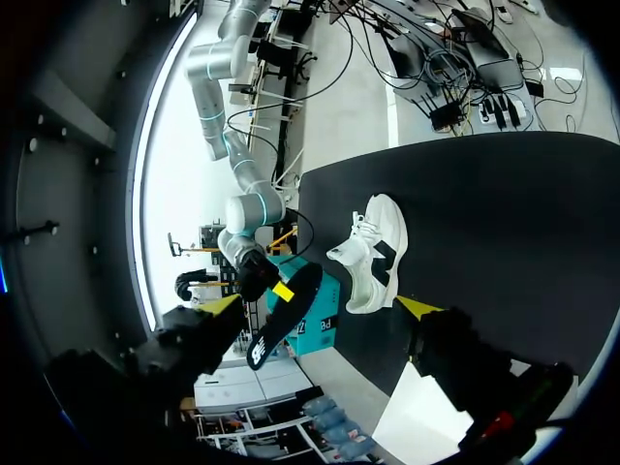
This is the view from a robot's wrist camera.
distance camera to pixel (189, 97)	2.48 meters
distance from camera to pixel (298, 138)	2.94 meters
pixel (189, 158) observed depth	2.68 meters
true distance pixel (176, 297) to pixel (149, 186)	1.94 meters
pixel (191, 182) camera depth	2.76 meters
